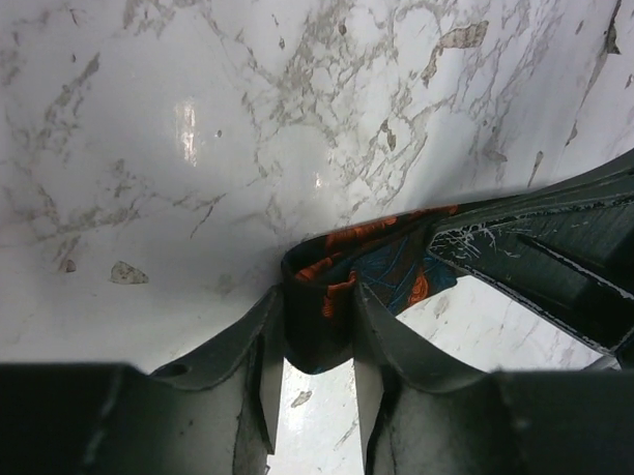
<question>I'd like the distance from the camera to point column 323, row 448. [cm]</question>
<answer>It's about 21.2 centimetres away.</answer>
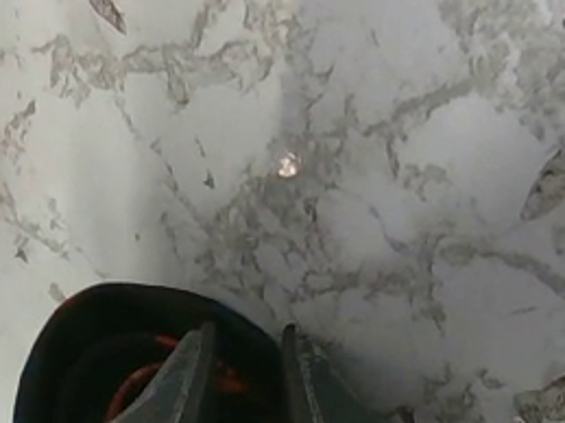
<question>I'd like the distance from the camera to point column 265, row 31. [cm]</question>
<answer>It's about 12.0 centimetres away.</answer>
